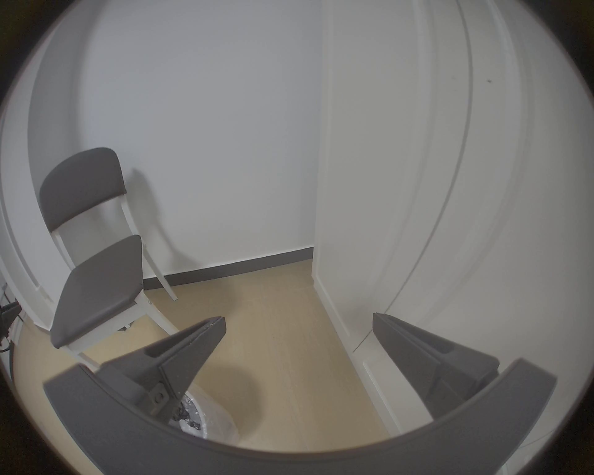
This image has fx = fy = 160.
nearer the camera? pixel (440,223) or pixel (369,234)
pixel (440,223)
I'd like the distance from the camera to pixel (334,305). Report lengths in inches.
22.3
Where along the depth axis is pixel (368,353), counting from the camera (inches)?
14.7
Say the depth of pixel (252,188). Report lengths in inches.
26.2
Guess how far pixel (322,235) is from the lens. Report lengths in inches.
22.1
